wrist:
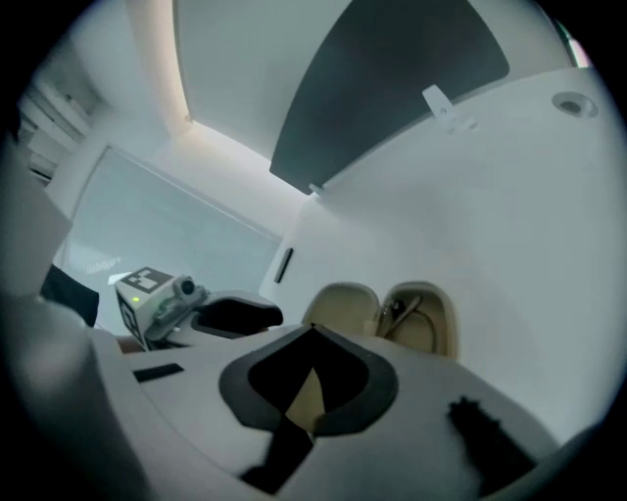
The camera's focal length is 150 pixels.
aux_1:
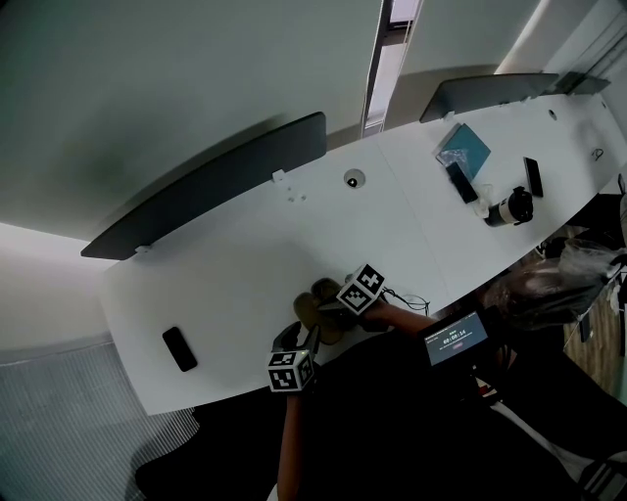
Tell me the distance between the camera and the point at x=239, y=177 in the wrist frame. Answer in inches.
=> ~32.4 inches
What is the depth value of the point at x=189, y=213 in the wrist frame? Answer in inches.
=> ~28.8 inches
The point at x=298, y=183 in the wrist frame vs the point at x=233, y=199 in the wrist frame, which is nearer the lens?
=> the point at x=298, y=183 in the wrist frame
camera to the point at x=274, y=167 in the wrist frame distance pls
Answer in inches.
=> ~23.5 inches
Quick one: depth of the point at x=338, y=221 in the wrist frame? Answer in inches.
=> ~14.3 inches
